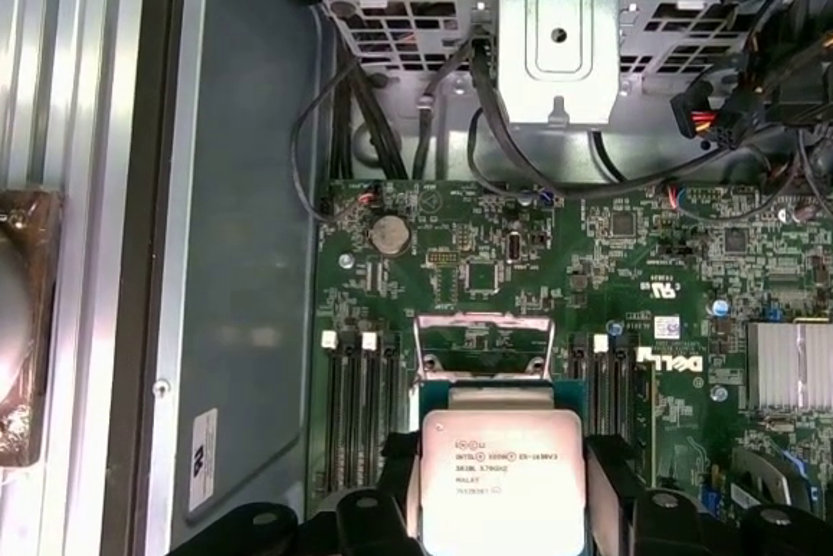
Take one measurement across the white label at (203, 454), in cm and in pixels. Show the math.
True span ≈ 3.1 cm
Edges: (201, 505), (205, 413)
Span in the image = √((205 - 201)² + (505 - 413)²) = 92 px
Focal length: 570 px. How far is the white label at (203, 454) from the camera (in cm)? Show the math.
Depth = focal length × true span / span in the image = 570 × 3.1 / 92 = 19.2 cm
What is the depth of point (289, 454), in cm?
27.4
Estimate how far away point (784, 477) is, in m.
0.22
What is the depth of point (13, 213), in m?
0.33
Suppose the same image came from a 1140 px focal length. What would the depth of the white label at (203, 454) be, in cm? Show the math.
Depth = focal length × true span / span in the image = 1140 × 3.1 / 92 = 38.4 cm
